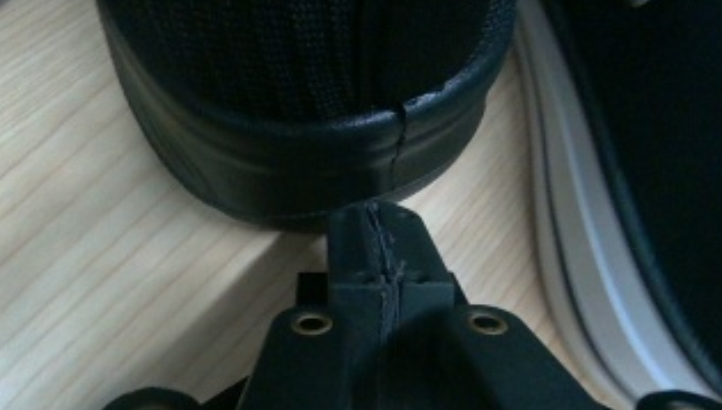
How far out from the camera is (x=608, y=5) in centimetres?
10.4

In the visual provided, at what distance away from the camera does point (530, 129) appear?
5.44 inches

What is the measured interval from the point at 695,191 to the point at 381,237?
64 millimetres

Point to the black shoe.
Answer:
(296, 92)

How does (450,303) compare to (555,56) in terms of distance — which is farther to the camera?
(555,56)

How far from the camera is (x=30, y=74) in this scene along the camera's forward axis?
122 millimetres

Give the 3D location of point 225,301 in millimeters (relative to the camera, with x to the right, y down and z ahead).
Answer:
(-31, 22, 111)

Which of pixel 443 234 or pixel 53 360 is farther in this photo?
pixel 443 234

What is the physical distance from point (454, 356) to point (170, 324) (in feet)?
0.220

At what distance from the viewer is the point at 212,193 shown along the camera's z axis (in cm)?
11.0

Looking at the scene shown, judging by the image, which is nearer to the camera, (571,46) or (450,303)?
(450,303)

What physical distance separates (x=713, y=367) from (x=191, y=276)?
11.6cm

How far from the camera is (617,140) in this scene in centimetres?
11.1

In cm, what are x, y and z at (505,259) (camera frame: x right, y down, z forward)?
(3.5, 1.4, 12.6)

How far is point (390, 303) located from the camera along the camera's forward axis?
0.079 meters

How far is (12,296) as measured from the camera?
0.104m

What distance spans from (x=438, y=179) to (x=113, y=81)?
0.088m

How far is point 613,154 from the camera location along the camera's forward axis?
113 millimetres
